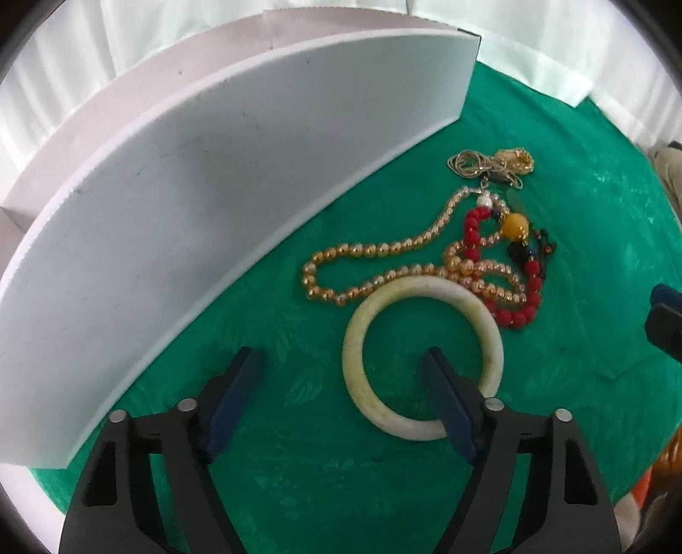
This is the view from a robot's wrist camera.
Please tell me the depth of the white cardboard box at pixel 213,192 as seen from the camera.
1) 8.9 centimeters 2) 31.7 centimeters 3) 16.8 centimeters 4) 4.7 centimeters
1
Let me know the depth of the surface at 304,224.
1) 27.6 centimeters 2) 14.9 centimeters
2
Does the camera see the surface at 226,378 from a shorter distance than the surface at 208,431?
1) Yes 2) No
2
I'd like the distance from the camera to the surface at 548,236.
1) 14.3 centimeters 2) 9.3 centimeters
1
